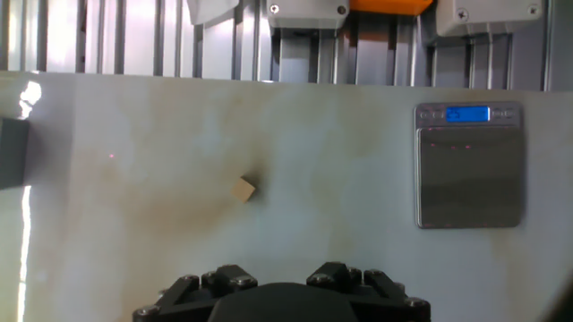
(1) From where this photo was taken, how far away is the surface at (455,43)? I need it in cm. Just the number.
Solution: 39.6
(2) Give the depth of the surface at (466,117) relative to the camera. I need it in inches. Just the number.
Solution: 15.7
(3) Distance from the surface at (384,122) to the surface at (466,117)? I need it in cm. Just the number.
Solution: 7.8
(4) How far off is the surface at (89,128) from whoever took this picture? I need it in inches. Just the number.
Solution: 16.2
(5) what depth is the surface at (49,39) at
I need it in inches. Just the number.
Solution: 16.1
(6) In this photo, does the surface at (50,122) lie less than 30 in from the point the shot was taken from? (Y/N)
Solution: Y
